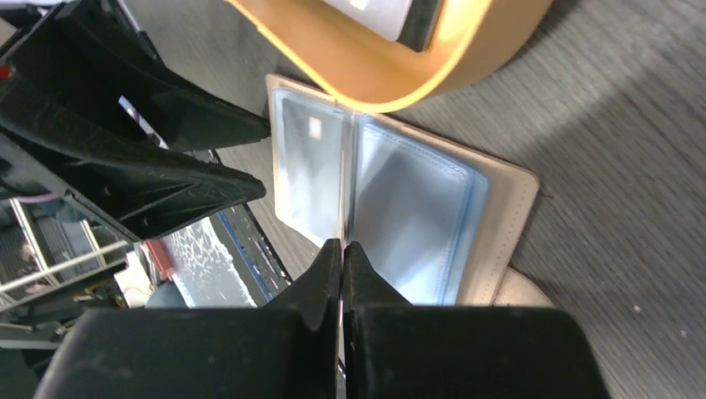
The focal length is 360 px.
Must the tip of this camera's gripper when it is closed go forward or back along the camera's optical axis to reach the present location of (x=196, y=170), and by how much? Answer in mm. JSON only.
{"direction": "forward", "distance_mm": 41}

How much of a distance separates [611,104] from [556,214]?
38mm

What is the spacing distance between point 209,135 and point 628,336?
235 millimetres

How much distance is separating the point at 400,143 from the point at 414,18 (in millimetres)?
47

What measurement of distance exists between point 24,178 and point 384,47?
0.641 feet

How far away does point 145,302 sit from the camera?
3.140 feet

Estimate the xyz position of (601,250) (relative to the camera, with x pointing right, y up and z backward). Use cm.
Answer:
(8.0, -1.5, -11.3)

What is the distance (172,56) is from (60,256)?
3843 mm

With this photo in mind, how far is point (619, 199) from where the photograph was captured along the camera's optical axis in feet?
0.34

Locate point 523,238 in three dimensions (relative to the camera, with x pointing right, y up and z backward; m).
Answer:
(0.065, -0.013, -0.133)

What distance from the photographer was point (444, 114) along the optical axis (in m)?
0.14

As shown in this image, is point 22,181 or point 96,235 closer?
point 22,181

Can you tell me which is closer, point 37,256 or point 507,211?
point 507,211

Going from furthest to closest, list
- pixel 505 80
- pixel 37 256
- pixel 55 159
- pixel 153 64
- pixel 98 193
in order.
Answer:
pixel 37 256, pixel 153 64, pixel 98 193, pixel 55 159, pixel 505 80

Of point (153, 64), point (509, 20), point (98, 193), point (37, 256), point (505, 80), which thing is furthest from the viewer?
point (37, 256)

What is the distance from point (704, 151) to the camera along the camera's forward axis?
0.287ft

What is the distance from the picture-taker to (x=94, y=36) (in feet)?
0.61

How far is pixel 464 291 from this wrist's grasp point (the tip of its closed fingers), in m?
0.06

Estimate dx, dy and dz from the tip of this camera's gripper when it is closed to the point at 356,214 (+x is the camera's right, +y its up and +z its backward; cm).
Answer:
(0.7, 1.2, -4.0)

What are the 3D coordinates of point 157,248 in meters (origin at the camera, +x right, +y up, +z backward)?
(-0.380, -0.090, -0.713)

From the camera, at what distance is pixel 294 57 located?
124 millimetres

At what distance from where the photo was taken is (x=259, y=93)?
0.24 meters

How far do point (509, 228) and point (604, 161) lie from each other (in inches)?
1.54

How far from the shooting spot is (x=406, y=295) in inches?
7.06

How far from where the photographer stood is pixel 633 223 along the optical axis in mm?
104

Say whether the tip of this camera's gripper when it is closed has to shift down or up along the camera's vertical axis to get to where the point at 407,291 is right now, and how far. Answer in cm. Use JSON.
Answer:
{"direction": "down", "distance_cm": 2.5}

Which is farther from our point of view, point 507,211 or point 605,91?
point 507,211
